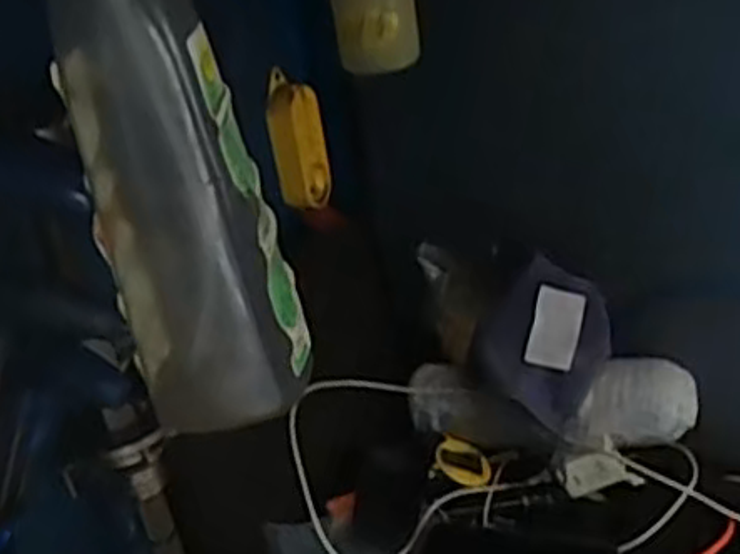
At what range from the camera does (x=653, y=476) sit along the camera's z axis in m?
0.812

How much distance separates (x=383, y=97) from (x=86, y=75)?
0.442m

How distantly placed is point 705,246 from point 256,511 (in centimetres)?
47.2

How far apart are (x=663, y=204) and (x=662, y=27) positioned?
0.357 meters

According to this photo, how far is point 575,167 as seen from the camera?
749 millimetres

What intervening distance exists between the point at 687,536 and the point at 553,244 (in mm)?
271

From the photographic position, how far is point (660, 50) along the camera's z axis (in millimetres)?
531

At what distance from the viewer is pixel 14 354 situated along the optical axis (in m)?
0.491

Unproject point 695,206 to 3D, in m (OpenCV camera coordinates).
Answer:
(0.276, -0.060, 0.845)

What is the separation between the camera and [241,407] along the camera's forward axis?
359 mm

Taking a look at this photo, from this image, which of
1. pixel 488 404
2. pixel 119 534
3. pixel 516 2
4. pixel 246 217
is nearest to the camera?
pixel 246 217

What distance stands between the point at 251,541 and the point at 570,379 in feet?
0.991

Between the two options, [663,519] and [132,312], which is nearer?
[132,312]

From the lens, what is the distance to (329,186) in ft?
2.890

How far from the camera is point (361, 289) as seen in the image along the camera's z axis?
996 mm

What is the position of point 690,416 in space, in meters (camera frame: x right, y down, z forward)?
(0.272, 0.118, 0.846)

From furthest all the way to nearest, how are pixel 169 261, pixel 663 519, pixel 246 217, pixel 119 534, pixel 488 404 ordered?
pixel 488 404 → pixel 663 519 → pixel 119 534 → pixel 169 261 → pixel 246 217

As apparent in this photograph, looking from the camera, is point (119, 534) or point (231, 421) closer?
point (231, 421)

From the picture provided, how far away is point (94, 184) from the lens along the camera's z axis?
0.327m

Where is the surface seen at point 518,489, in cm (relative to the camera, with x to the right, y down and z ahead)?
(12.9, 18.5, 86.9)

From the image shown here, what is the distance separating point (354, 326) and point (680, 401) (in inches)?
13.47

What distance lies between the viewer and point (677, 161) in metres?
0.756

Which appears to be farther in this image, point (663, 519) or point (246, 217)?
point (663, 519)
